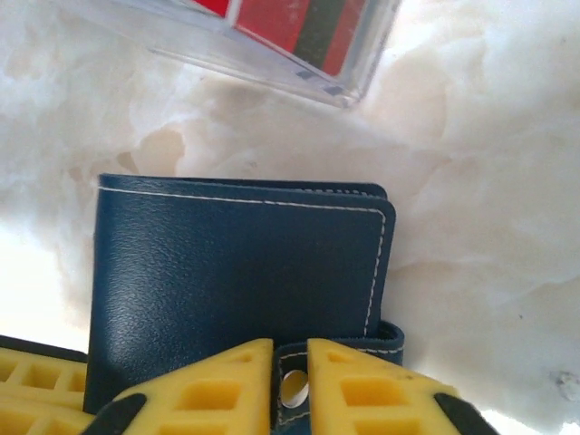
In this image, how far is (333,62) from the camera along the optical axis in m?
0.101

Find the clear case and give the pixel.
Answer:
(367, 68)

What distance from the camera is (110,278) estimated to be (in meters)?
0.087

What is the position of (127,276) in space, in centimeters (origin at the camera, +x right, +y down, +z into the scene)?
(-4.0, 1.4, 8.7)

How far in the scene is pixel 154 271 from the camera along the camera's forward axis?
8.7cm

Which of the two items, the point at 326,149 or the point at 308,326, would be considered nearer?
the point at 308,326

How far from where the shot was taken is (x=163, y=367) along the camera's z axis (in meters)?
0.090

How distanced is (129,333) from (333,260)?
54 mm

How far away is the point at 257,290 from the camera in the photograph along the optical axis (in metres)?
0.089

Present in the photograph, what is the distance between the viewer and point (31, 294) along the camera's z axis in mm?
199

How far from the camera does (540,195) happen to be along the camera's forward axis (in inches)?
3.59

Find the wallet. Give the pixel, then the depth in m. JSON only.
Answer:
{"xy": [236, 290], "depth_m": 0.089}

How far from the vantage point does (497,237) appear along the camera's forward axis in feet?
0.315

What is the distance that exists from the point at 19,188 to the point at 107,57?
0.097 m

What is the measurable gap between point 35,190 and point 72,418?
0.496 feet

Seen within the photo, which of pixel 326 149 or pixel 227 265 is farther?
pixel 326 149

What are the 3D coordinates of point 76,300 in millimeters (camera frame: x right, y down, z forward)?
(-109, 40, 180)

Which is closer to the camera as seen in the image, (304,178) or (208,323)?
(208,323)

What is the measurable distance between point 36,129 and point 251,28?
0.165 metres
